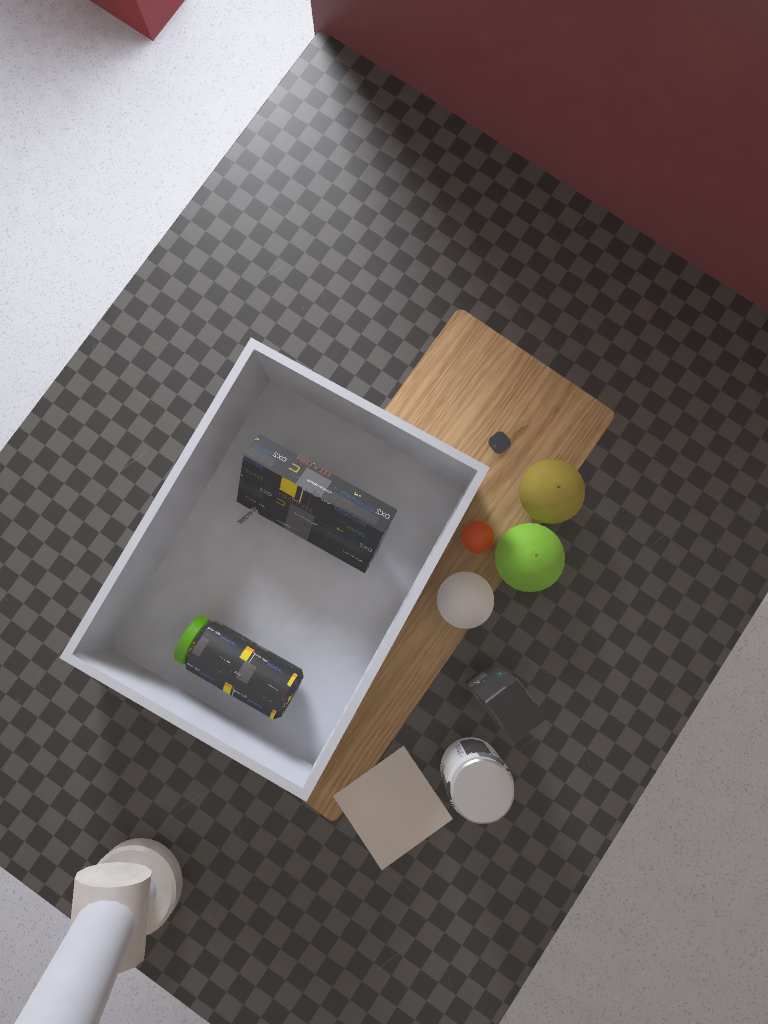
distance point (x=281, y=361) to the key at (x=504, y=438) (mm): 294
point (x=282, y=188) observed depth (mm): 1007
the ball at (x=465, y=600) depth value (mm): 875
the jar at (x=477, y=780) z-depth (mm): 799
